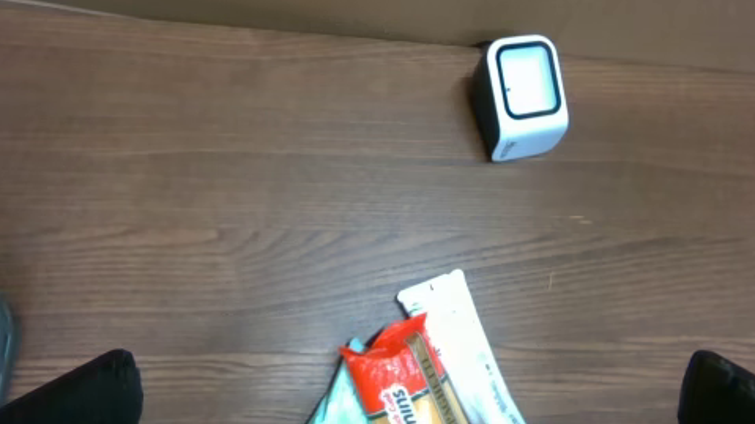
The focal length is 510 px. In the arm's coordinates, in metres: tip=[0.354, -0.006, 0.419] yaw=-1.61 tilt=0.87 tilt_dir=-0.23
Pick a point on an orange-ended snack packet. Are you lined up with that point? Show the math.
Orange-ended snack packet: pixel (416, 416)
Going straight down, the gripper lands at: (301, 401)
Error right in the picture ~ 0.101 m
Error up in the picture ~ -0.013 m
Picture right, in the arm's axes = (cos(yaw), sin(yaw)) = (cos(-1.61), sin(-1.61)) = (-0.039, -0.999)
Picture up, in the arm's axes = (-sin(yaw), cos(yaw)) = (0.999, -0.039)
Move = error right * picture right + error up * picture up = 0.101 * (-0.039, -0.999) + (-0.013) * (0.999, -0.039) = (-0.017, -0.100) m
Goal = tip + move = (0.354, -0.006) + (-0.017, -0.100) = (0.337, -0.106) m
Distance to move = sqrt((-0.017)**2 + (-0.100)**2) = 0.101 m
Lined up (within 0.02 m)? 0.101 >= 0.02, so no
